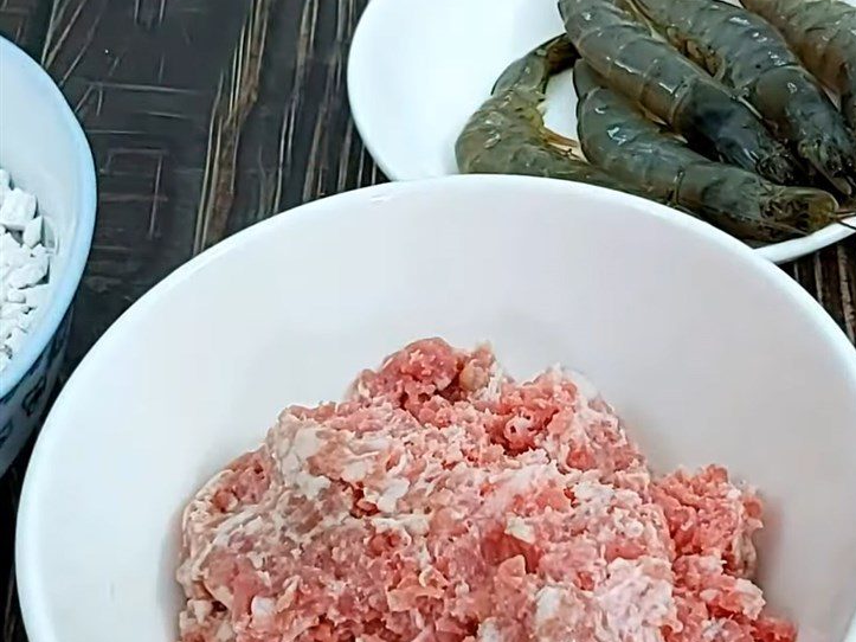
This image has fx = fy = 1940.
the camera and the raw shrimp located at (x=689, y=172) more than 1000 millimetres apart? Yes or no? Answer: no
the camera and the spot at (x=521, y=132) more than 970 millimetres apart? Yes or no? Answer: no
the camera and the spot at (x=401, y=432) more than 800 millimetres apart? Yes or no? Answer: no
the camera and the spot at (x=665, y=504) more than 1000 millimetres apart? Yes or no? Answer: no
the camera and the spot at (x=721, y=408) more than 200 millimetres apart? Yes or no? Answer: yes
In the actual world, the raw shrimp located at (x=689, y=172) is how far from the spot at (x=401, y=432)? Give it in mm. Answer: 189 millimetres
